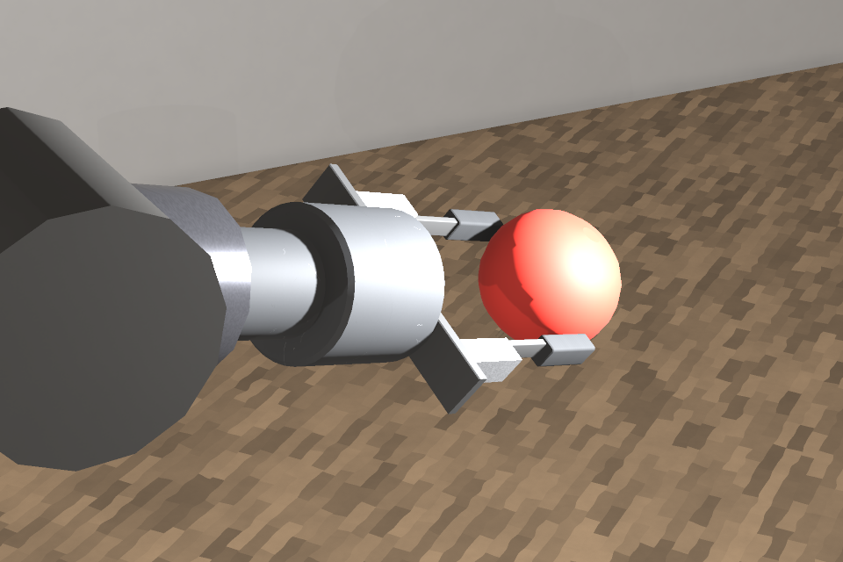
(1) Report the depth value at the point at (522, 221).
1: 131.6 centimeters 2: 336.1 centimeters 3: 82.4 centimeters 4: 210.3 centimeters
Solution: 3
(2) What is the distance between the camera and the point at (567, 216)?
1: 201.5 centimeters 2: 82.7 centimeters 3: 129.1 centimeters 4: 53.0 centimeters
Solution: 2
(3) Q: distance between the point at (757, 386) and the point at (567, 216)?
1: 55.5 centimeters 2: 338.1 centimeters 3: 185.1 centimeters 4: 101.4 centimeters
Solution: 3
